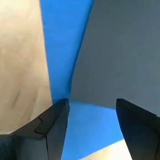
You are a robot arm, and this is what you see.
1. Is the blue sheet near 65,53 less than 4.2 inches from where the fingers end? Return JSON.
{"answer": true}
